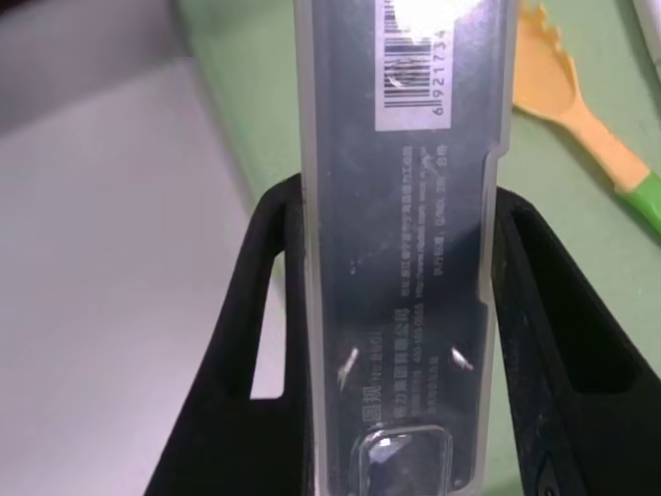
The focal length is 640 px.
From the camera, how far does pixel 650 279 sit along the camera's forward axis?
257 millimetres

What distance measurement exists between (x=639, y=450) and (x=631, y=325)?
19.3 cm

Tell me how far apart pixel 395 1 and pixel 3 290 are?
235 mm

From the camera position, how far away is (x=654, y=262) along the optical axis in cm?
25.6

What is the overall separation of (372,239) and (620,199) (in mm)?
164

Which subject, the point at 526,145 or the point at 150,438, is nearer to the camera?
the point at 526,145

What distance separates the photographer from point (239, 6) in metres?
0.267

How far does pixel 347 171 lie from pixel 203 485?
0.229 feet

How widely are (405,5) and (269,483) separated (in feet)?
0.289

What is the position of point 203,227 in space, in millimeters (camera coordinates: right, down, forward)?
(-54, -9, 274)

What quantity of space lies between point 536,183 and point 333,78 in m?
0.159

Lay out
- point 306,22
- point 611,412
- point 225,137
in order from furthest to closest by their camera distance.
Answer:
point 225,137, point 306,22, point 611,412

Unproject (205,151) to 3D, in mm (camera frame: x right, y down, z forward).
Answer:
(-53, -41, 273)

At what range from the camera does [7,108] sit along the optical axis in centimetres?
28.0

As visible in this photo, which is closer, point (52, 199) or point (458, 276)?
point (458, 276)

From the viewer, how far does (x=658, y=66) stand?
24.7 cm

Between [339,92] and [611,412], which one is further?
[339,92]

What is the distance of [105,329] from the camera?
0.279 metres

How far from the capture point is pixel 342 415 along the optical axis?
151 mm

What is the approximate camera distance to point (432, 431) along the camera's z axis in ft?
0.507

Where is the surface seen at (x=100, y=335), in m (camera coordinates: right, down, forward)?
(-0.100, 0.038, 0.279)

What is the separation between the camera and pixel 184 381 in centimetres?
27.7

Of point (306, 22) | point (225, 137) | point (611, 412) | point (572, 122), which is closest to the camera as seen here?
point (611, 412)
